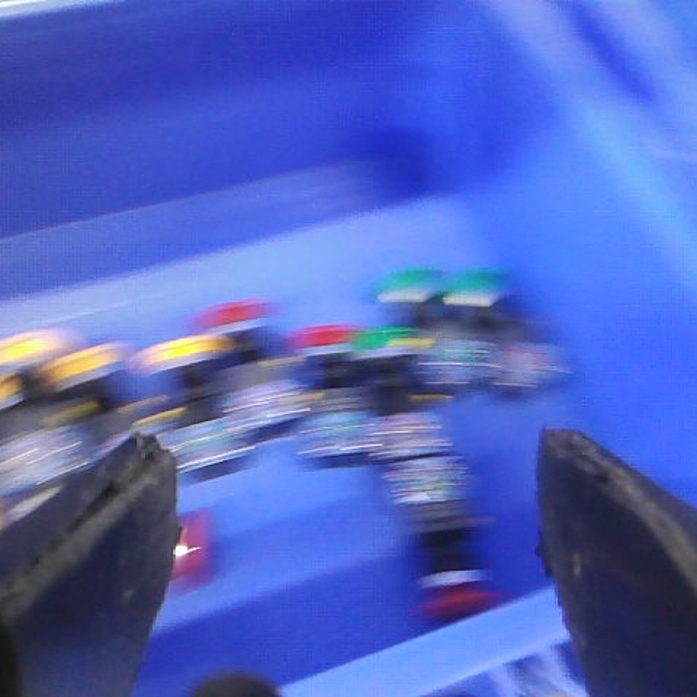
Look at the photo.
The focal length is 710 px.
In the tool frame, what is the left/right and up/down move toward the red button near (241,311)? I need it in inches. It's 2.3 inches to the left and 2.6 inches down in the gripper's frame.
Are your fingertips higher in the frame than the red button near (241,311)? No.
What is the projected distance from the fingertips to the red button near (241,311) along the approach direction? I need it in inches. 11.3 inches in the pointing direction.
